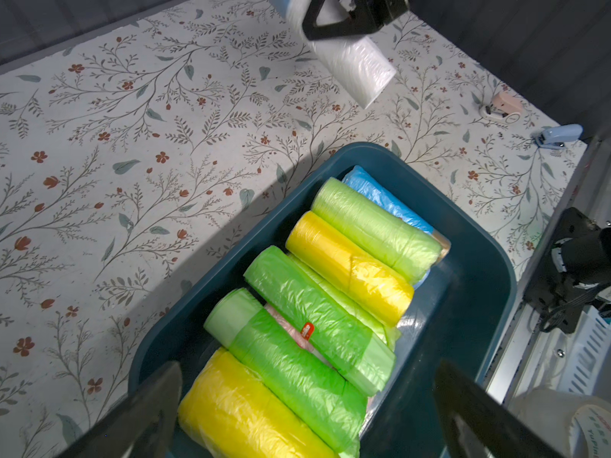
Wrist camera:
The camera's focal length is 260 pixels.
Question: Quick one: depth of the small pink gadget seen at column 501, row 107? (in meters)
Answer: 0.453 meters

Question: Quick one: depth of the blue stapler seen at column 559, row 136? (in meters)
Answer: 0.450 meters

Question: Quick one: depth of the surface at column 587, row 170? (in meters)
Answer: 0.472 meters

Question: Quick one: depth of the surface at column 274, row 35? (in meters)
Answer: 0.464 meters

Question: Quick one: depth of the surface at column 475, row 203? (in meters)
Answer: 0.404 meters

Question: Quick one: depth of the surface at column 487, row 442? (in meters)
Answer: 0.068 meters

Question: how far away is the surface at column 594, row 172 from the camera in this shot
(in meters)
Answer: 0.473 meters

